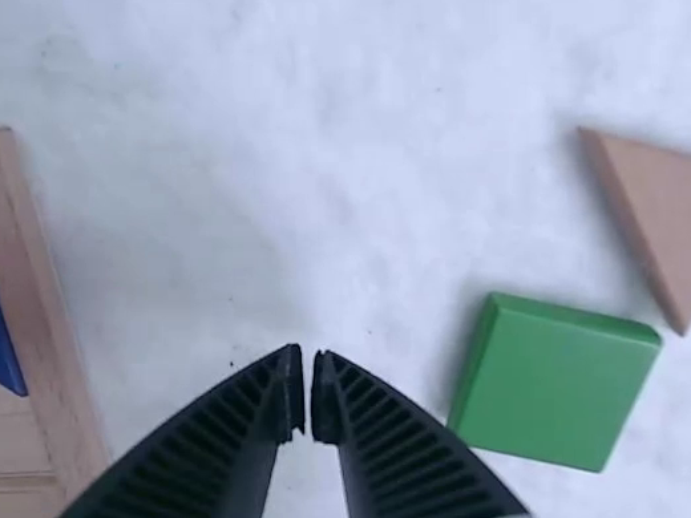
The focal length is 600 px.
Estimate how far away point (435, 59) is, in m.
0.11
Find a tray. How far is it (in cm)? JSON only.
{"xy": [32, 319], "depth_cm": 12.8}
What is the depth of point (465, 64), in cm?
11.2
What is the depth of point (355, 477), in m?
0.09
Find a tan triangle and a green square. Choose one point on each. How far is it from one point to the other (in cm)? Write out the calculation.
Tan triangle: pixel (670, 219), depth ≈ 11.6 cm
Green square: pixel (554, 379), depth ≈ 12.7 cm
Gap across the image ≈ 3.7 cm
Depth gap = 12.7 − 11.6 = 1.1 cm
Straight-line distance = √(gap across the image² + depth gap²) = √(3.7² + 1.1²) = 3.9 cm
